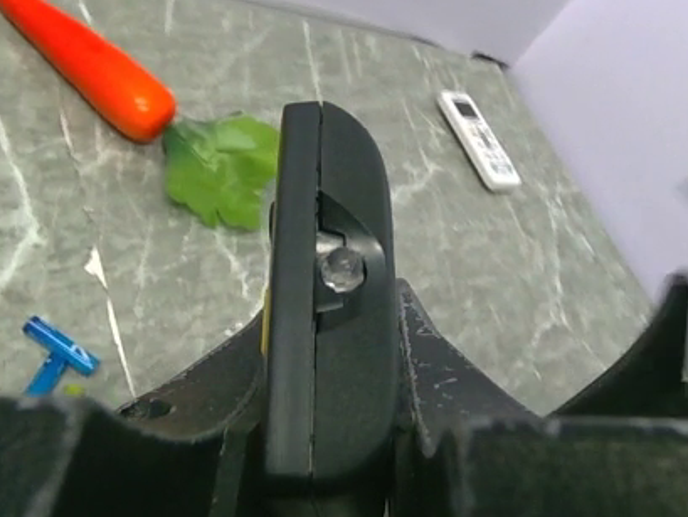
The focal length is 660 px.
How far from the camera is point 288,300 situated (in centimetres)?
7.6

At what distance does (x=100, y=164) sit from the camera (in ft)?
1.492

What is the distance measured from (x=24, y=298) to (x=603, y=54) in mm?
732

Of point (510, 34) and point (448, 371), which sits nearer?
point (448, 371)

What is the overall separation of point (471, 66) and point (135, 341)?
61.3cm

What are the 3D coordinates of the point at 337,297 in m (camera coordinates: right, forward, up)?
(-0.001, 0.078, -0.004)

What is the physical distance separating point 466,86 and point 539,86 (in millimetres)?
151

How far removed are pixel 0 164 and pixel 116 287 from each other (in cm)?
10.7

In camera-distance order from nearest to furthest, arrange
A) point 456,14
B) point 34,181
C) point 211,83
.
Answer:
point 34,181 → point 211,83 → point 456,14

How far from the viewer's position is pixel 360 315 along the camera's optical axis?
7.8cm

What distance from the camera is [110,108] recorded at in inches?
18.08

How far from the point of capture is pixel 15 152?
42.6 cm

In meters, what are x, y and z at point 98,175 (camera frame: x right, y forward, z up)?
(-0.165, 0.449, 0.056)

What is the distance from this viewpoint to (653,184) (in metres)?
0.775

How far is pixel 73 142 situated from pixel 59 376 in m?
0.172

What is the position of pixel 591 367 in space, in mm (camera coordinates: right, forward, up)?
(232, 612, -102)

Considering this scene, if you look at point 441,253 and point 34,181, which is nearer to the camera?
point 34,181

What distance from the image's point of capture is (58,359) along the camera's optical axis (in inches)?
14.26

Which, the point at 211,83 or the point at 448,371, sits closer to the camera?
the point at 448,371

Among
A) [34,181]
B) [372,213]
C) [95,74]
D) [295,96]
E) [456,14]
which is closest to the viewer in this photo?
[372,213]

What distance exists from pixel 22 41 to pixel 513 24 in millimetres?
620

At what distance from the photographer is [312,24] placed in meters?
0.697

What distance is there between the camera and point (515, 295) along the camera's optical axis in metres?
0.614
